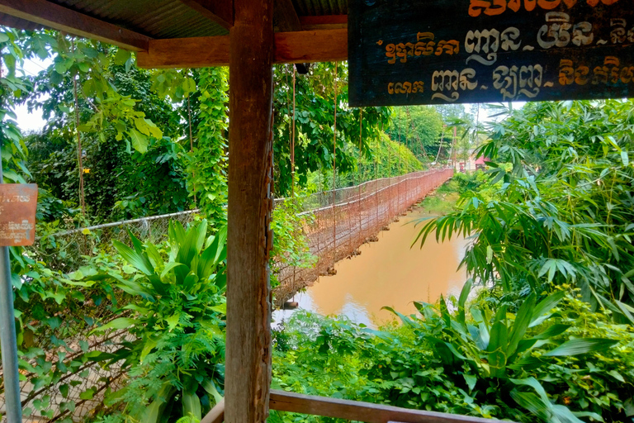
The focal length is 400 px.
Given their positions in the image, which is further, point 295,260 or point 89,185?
point 89,185

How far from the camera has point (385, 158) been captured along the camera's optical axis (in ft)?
35.3

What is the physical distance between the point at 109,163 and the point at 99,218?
71cm

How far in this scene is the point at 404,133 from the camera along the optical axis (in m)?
14.2

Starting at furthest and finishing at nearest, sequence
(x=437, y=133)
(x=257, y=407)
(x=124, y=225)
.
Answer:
(x=437, y=133), (x=124, y=225), (x=257, y=407)

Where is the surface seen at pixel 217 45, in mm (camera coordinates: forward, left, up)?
(1303, 326, 545)

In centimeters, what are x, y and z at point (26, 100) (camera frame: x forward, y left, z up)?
(411, 301, 115)

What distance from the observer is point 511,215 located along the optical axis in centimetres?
256

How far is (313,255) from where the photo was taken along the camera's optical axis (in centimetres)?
354

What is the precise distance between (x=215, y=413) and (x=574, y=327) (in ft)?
5.59

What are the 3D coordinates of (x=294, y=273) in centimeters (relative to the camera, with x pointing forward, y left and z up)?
(324, 18, -50)

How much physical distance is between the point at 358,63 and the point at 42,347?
1.82m

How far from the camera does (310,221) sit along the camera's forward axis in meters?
3.68

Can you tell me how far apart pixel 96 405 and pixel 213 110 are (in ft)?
7.09

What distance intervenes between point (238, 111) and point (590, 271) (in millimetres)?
2381

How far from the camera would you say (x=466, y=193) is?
262 cm

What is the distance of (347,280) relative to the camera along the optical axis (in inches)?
281

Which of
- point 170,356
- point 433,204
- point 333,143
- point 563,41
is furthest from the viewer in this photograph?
point 433,204

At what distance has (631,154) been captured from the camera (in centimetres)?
270

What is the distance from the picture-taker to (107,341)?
2.06m

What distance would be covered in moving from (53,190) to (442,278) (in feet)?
20.1

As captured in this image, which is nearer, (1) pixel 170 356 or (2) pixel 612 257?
(1) pixel 170 356

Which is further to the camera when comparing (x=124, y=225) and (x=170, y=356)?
(x=124, y=225)
